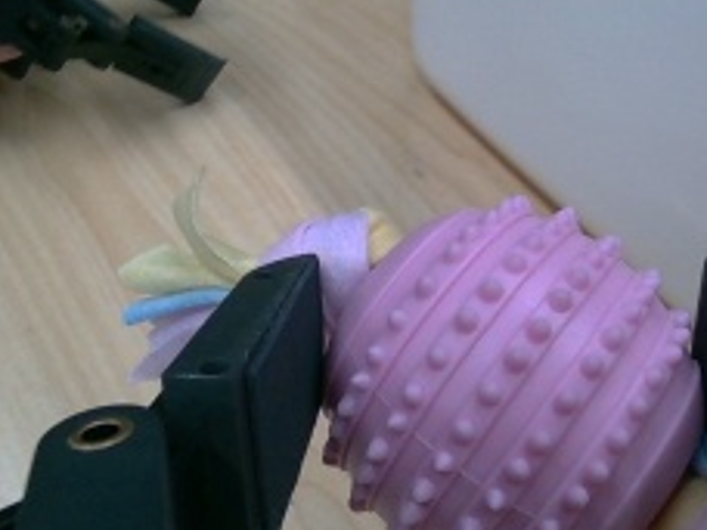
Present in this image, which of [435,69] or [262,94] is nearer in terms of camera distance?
[435,69]

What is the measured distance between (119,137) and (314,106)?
0.08m

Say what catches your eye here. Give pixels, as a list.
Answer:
- pink studded ball toy (513,392)

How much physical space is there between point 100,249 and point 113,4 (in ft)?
0.52

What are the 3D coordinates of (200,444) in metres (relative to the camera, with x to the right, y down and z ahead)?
(-0.015, 0.018, 0.069)

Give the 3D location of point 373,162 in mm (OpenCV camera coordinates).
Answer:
(9, -43, 285)

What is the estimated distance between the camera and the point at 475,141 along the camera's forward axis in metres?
0.29

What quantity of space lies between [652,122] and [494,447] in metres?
0.14

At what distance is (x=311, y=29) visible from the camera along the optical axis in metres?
0.35

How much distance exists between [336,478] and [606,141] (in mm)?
134

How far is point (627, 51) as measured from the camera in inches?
7.09

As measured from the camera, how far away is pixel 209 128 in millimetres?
303

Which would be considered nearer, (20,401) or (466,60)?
(20,401)

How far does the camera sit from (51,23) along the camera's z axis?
0.26 m

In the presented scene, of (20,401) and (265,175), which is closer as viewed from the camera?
(20,401)

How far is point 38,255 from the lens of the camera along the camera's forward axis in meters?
0.26

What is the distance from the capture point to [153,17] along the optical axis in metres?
0.35

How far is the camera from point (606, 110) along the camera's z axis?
199 millimetres
